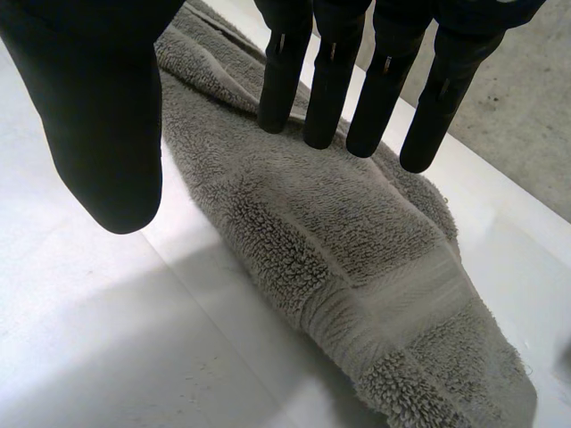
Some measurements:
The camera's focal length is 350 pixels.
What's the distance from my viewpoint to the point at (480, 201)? 0.411 m
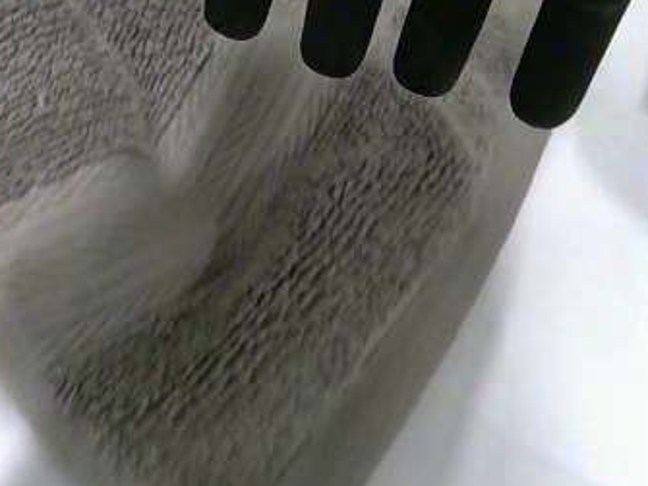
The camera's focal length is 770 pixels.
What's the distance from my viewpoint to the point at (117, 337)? 0.176 m
